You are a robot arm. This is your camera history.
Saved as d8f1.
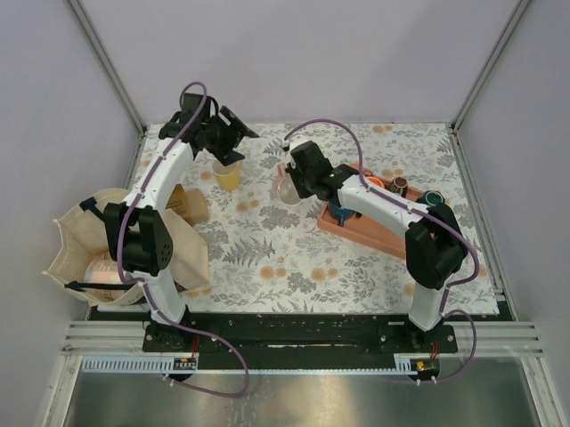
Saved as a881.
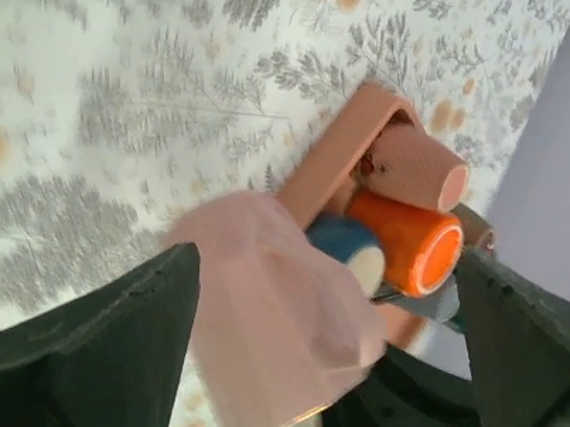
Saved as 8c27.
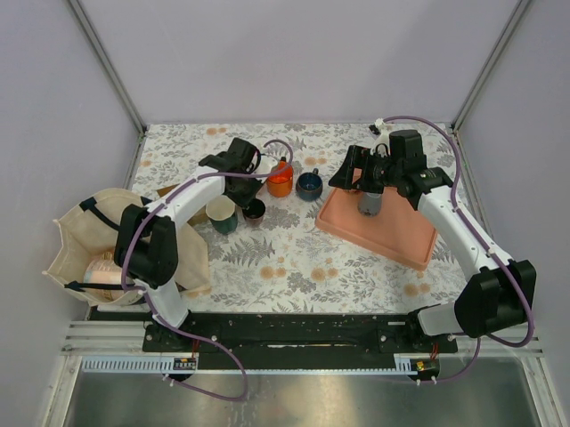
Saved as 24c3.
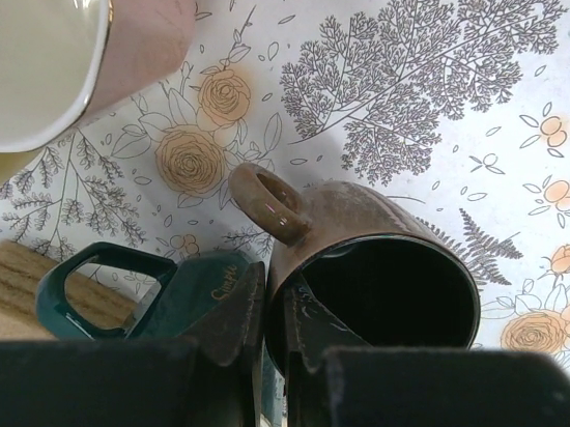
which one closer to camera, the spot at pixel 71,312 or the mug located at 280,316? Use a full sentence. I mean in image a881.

Looking at the spot at pixel 71,312 and the mug located at 280,316, what sits nearer the lens is the spot at pixel 71,312.

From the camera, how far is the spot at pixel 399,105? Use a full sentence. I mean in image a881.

The estimated depth of the spot at pixel 399,105 from the camera is 46.3 cm.

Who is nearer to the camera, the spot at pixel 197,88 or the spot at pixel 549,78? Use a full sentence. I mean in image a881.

When the spot at pixel 197,88 and the spot at pixel 549,78 are compared by distance to the camera, the closer is the spot at pixel 197,88.

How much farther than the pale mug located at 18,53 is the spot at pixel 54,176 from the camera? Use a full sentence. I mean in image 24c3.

The camera's distance to the spot at pixel 54,176 is greater than its distance to the pale mug located at 18,53 by 8.2 cm.

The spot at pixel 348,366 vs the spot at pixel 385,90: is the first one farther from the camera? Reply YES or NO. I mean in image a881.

NO

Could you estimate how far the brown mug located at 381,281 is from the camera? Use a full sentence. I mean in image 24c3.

The camera sees the brown mug located at 381,281 at a depth of 17.2 cm.

